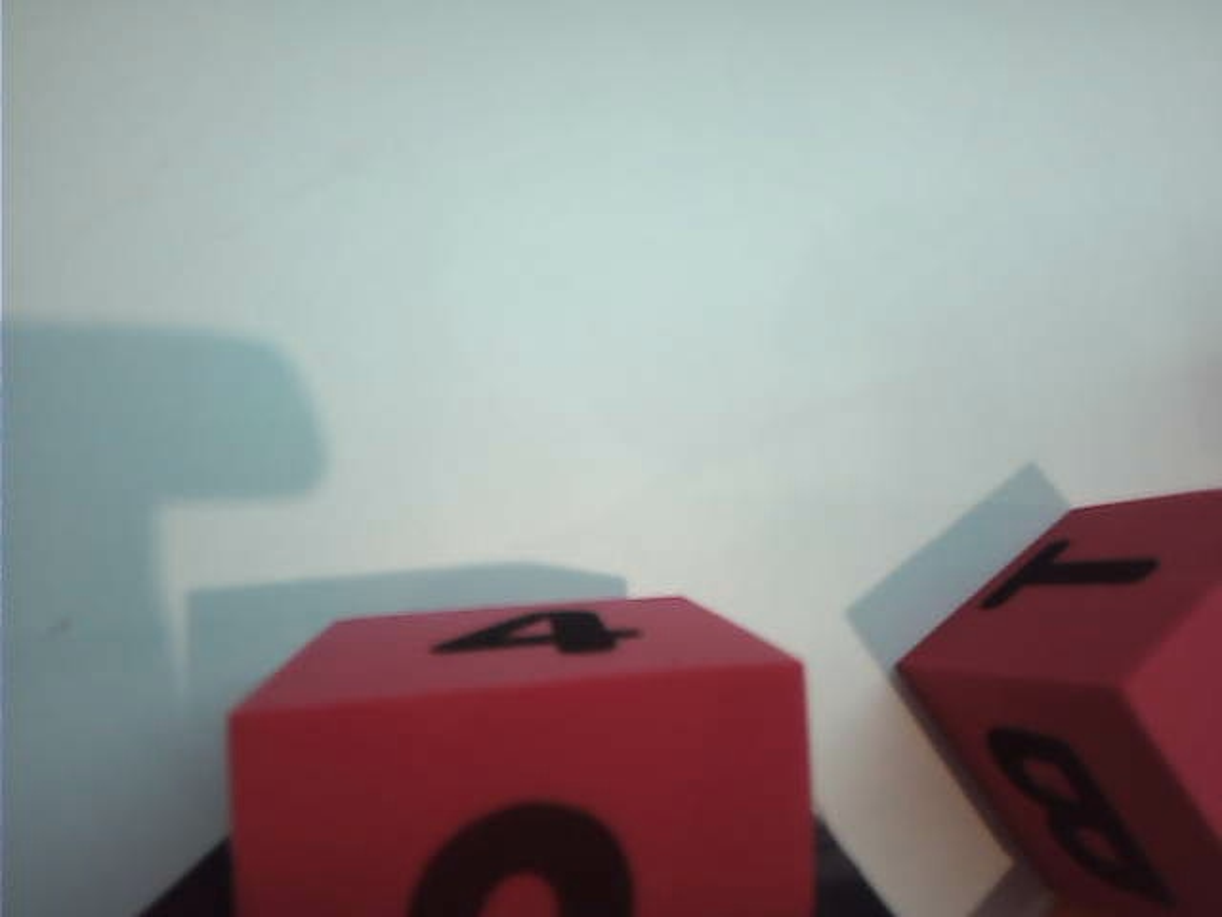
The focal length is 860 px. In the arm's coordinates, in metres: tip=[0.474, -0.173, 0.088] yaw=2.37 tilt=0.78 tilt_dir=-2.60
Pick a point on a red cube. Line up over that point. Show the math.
Red cube: at (592, 759)
Spot straight below the gripper: (542, 808)
Gap right in the image ≈ 0.001 m
Gap up in the image ≈ 0.006 m
Image right, in the arm's axes = (cos(yaw), sin(yaw)) = (cos(2.37), sin(2.37)) = (-0.717, 0.697)
Image up, in the arm's axes = (-sin(yaw), cos(yaw)) = (-0.697, -0.717)
Move = gap right × image right + gap up × image up = 0.001 × (-0.717, 0.697) + 0.006 × (-0.697, -0.717) = (-0.005, -0.004) m
Target = tip + move = (0.474, -0.173) + (-0.005, -0.004) = (0.469, -0.177) m
Distance to move = √((-0.005)² + (-0.004)²) = 0.006 m
Lined up before moving (within 0.02 m)? 0.006 < 0.02, so yes
